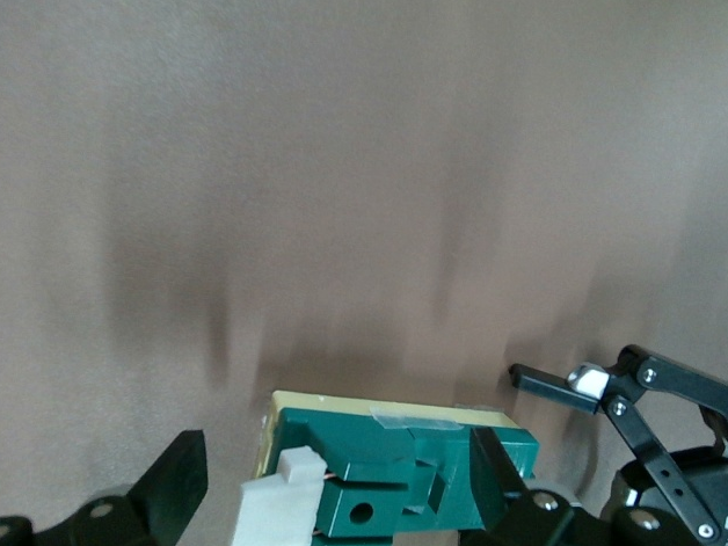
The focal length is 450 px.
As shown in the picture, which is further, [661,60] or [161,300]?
[661,60]

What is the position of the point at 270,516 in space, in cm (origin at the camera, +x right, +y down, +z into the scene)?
(-3.1, 8.1, 14.8)

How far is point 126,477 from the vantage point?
7.01 inches

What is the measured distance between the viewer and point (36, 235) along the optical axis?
152 millimetres

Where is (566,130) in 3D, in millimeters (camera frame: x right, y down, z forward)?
(96, -68, 211)

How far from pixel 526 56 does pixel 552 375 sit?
0.152m

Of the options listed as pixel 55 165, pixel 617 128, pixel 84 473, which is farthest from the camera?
pixel 617 128

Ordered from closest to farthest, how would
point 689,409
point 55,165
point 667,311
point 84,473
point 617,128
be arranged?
point 55,165, point 84,473, point 617,128, point 667,311, point 689,409

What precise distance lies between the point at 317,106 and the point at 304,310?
0.267 feet

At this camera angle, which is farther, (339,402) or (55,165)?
(339,402)

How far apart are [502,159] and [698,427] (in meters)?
0.233

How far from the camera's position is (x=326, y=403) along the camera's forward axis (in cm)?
19.1

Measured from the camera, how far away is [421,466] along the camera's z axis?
17.7cm

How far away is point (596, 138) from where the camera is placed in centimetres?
21.7

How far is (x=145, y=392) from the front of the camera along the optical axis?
0.571ft

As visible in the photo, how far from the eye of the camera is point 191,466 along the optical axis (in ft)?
0.455

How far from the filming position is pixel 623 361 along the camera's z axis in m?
0.211

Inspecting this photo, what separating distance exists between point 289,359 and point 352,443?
45 mm

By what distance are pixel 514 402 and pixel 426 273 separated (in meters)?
0.091

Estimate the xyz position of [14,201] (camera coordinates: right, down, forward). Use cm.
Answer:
(-11.6, -2.4, 14.8)

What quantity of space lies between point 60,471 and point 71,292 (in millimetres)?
70

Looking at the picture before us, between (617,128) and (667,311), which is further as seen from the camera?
(667,311)

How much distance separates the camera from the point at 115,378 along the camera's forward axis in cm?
16.9
